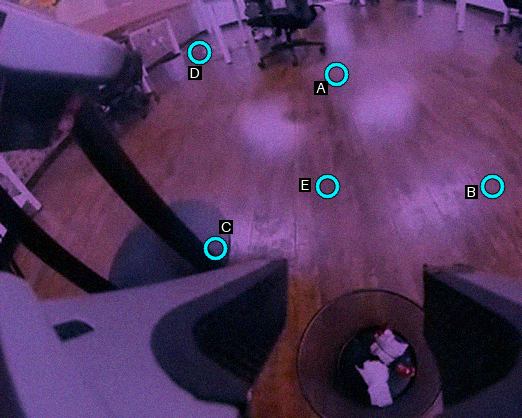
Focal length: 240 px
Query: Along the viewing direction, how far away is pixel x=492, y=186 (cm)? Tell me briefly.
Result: Pixel x=492, y=186 has a depth from the camera of 60.0 cm.
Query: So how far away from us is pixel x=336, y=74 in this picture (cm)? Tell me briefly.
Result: From where the picture was taken, pixel x=336, y=74 is about 155.7 cm away.
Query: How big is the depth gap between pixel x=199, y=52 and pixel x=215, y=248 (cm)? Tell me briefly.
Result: Taking pixel x=215, y=248 as the reference, pixel x=199, y=52 is farther away by 285.5 cm.
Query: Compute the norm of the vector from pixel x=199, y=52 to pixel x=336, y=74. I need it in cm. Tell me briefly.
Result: The segment joining pixel x=199, y=52 and pixel x=336, y=74 has a length of 324.7 cm.
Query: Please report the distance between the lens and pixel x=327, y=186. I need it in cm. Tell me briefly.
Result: From where the picture was taken, pixel x=327, y=186 is about 92.3 cm away.
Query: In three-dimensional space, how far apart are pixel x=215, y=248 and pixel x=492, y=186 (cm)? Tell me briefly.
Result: A straight line from pixel x=215, y=248 to pixel x=492, y=186 would be 103.5 cm long.
